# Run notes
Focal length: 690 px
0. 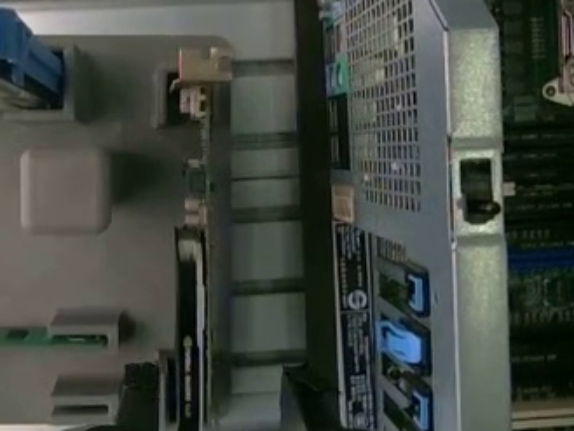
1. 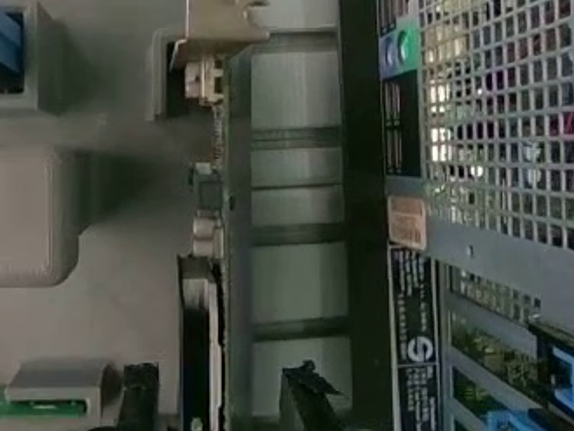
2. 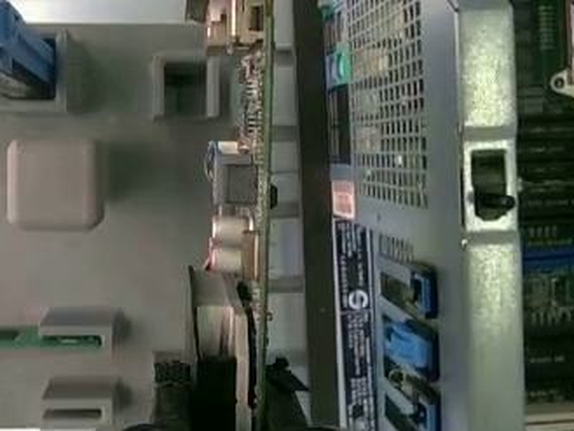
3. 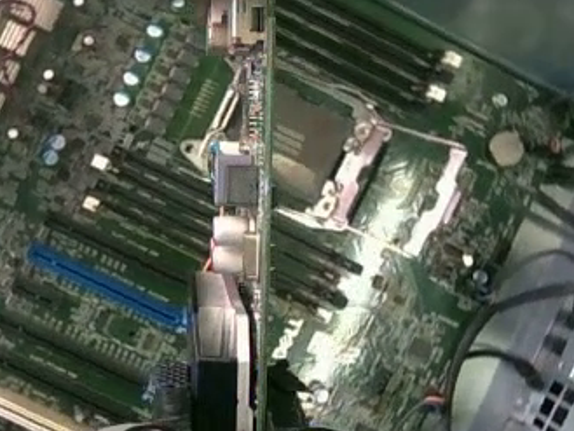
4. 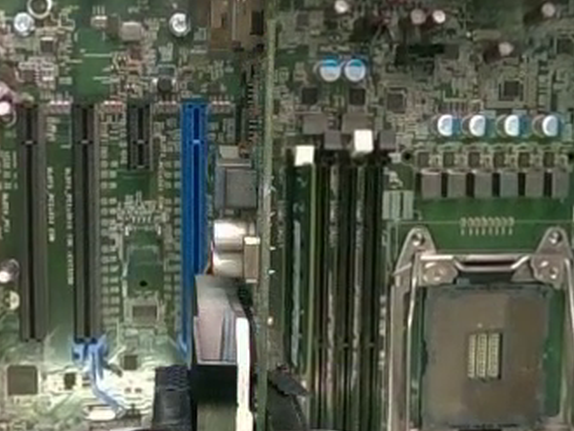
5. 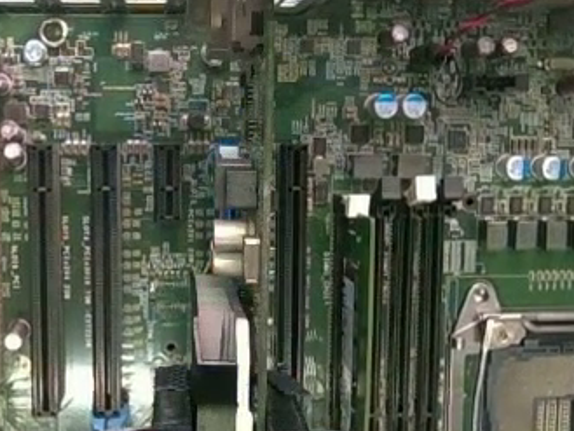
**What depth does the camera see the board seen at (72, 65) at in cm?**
About 21.6 cm

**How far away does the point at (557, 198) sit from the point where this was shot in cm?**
About 25.1 cm

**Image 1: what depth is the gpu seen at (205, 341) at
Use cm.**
About 20.5 cm

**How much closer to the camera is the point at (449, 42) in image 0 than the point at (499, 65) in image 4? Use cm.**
6.5 cm

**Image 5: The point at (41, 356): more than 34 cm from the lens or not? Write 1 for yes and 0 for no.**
0

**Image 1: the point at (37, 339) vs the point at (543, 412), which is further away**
The point at (37, 339)

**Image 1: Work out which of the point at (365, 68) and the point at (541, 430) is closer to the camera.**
The point at (541, 430)

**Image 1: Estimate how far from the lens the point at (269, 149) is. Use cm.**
About 28.5 cm

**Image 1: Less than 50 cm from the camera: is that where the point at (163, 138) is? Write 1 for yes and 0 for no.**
1

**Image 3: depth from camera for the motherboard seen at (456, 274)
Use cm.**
About 40.6 cm

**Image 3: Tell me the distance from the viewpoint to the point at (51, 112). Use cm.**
About 35.9 cm

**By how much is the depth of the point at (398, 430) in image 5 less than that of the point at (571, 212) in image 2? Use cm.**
12.2 cm

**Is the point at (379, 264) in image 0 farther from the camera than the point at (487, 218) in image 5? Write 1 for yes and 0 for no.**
1

